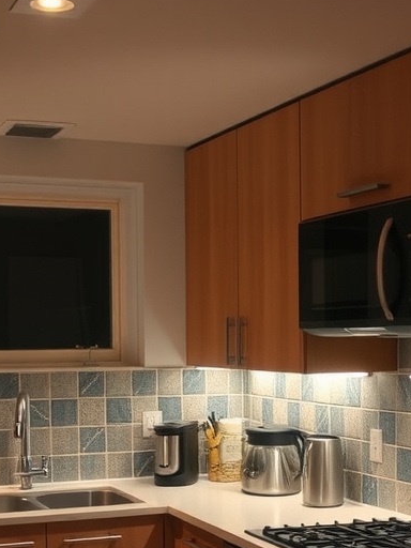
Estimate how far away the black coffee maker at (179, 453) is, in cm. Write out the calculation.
Edge pixels: (176, 422), (176, 486)
Real size ~ 25.8 cm
Size in pixels = 486 - 422 = 64 px
Focal length ~ 1020 px
Depth = focal length * real size / size in pixels = 1020 * 25.8 / 64 = 411.2 cm
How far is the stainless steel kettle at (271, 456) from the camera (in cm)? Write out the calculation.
Edge pixels: (271, 426), (271, 496)
Real size ~ 25.8 cm
Size in pixels = 496 - 426 = 70 px
Depth = focal length * real size / size in pixels = 1020 * 25.8 / 70 = 375.9 cm
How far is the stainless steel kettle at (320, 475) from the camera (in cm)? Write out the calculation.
Edge pixels: (323, 434), (322, 508)
Real size ~ 25.9 cm
Size in pixels = sqrt((323 - 322)**2 + (508 - 434)**2) = 74 px
Depth = focal length * real size / size in pixels = 1020 * 25.9 / 74 = 357.0 cm
